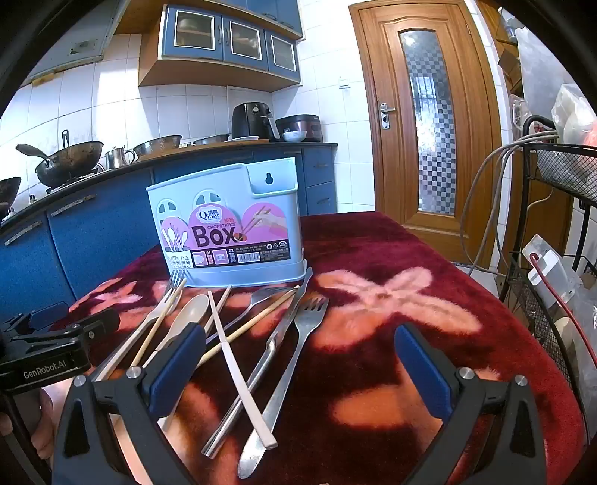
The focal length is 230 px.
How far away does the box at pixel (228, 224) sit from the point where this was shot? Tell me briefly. Roughly 9.6 inches.
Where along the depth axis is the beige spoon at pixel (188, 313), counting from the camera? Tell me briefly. Close to 7.8 inches.
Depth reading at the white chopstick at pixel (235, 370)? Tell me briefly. Maybe 5.2 inches.
